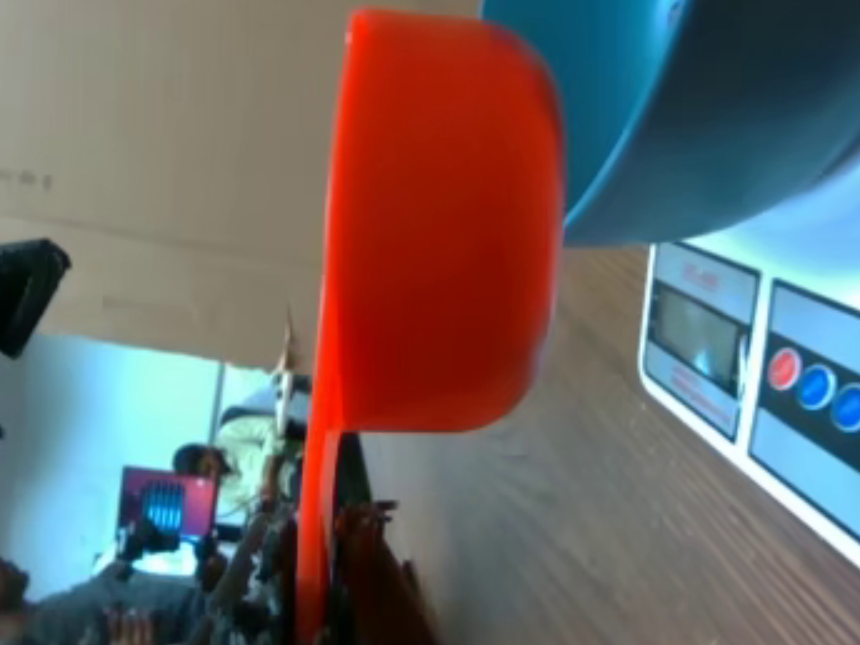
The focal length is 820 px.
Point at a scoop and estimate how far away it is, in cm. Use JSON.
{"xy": [446, 201], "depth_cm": 9.6}
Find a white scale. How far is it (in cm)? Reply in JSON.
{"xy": [851, 318], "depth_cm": 20.3}
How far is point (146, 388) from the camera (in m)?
3.937
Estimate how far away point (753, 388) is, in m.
0.243
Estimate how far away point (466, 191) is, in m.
0.096
